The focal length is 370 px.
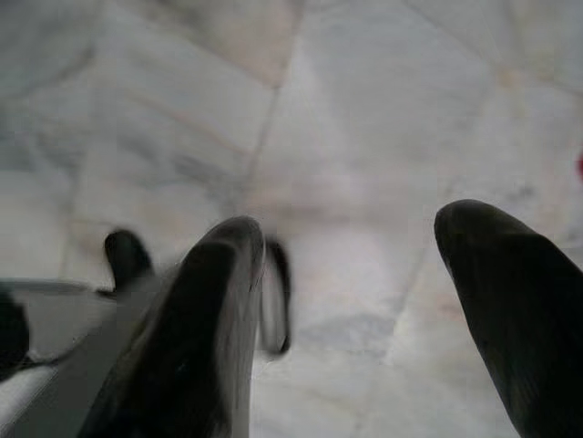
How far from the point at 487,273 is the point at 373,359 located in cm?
64.2

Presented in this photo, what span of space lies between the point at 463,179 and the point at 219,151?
41.5cm

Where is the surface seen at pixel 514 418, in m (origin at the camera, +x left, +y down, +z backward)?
(-0.042, 0.038, -0.069)

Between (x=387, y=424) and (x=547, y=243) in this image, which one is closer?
(x=547, y=243)

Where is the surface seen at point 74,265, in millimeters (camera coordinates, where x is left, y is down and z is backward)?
(388, 89, -656)

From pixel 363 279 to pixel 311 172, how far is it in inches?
8.18

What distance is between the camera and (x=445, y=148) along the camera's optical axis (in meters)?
0.62

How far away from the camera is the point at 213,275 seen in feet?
0.21

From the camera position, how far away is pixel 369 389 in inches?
26.12

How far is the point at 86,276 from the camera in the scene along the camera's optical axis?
0.66 m

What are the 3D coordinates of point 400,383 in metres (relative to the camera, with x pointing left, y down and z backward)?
(-0.193, 0.302, -0.661)

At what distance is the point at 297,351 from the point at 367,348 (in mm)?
125

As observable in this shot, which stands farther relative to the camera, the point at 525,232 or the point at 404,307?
the point at 404,307

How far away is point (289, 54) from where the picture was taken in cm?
61.0

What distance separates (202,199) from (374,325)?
1.224 feet

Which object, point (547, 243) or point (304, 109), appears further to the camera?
point (304, 109)

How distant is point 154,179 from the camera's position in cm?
63.4

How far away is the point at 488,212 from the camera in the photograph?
88 millimetres

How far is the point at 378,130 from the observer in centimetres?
61.9

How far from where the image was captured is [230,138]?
0.62 metres

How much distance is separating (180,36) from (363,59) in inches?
12.01
